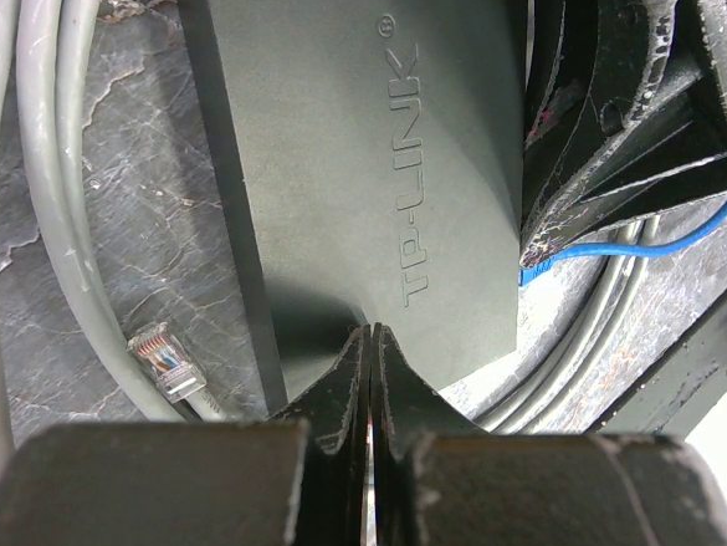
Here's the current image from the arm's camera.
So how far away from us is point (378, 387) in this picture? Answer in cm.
10 centimetres
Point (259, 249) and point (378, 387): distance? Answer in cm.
5 centimetres
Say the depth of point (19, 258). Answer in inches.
5 inches
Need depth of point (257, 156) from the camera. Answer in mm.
120 millimetres
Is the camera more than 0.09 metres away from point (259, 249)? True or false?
True
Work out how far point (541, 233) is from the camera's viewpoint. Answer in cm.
18 centimetres
